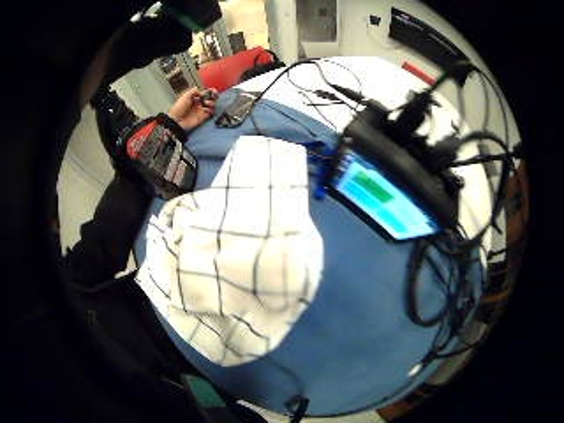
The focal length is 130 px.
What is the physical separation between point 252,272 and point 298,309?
0.189 feet

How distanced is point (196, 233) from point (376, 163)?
173 mm

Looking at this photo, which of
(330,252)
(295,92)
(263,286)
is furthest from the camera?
(295,92)

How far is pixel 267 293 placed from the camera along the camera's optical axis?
0.345ft

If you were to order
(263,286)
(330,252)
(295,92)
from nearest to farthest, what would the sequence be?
1. (263,286)
2. (330,252)
3. (295,92)

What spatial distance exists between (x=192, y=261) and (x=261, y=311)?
80 mm

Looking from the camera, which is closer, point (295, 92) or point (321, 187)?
point (321, 187)

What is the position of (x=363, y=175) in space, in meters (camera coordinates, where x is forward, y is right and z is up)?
(0.111, 0.070, 0.025)

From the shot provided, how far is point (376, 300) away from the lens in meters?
0.123

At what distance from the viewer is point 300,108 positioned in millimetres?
273

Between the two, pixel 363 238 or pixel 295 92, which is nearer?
pixel 363 238

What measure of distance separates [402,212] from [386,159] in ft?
0.192

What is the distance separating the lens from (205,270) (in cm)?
10.6

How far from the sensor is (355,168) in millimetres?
113

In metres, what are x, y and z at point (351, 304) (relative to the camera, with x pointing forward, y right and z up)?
(0.124, 0.075, -0.117)

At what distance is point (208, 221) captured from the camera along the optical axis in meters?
0.125

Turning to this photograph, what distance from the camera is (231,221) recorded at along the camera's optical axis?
12.6cm

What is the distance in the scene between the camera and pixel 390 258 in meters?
0.142

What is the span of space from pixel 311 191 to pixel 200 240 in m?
0.142

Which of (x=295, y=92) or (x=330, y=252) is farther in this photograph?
(x=295, y=92)

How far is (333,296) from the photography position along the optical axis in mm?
128

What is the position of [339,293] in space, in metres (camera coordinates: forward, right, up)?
(0.130, 0.059, -0.102)

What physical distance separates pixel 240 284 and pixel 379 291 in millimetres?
163
